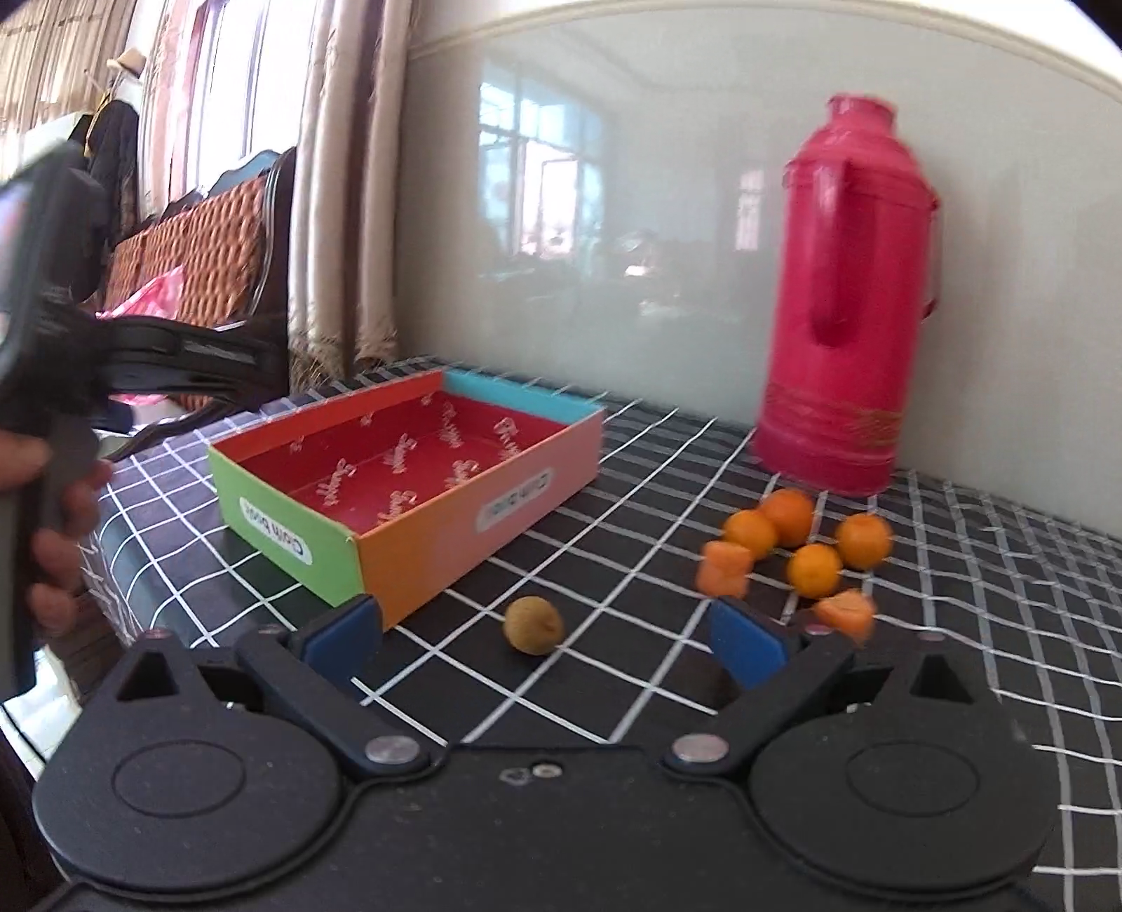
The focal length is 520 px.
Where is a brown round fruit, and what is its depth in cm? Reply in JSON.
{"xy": [535, 625], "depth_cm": 22.0}
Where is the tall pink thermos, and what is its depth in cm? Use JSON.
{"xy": [846, 302], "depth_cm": 34.0}
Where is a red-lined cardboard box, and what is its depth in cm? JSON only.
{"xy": [414, 485], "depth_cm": 37.1}
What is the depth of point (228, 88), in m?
1.069
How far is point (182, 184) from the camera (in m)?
1.271
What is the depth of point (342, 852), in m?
0.038
